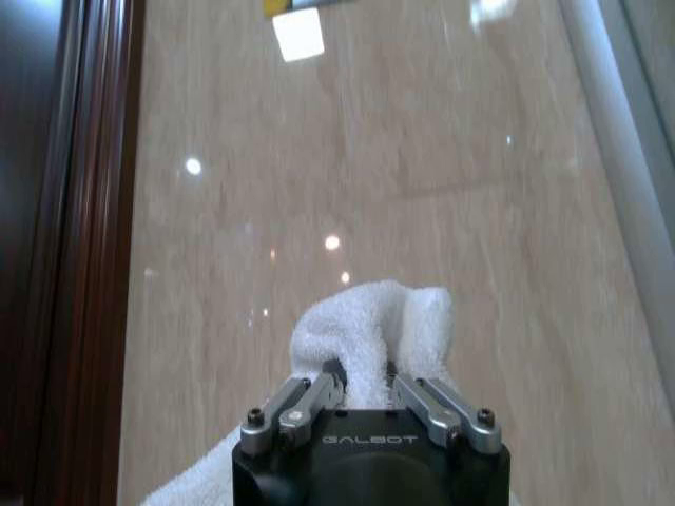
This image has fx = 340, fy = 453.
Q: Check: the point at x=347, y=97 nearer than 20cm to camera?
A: no
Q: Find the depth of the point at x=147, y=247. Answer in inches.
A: The estimated depth of the point at x=147, y=247 from the camera is 15.4in.
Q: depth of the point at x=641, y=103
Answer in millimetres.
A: From where the picture was taken, the point at x=641, y=103 is about 337mm away.
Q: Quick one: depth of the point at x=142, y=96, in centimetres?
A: Measured from the camera, the point at x=142, y=96 is 44.2cm away.
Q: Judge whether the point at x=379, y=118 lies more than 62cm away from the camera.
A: no
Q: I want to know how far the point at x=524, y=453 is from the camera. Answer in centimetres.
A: The z-distance from the camera to the point at x=524, y=453 is 31.5cm.
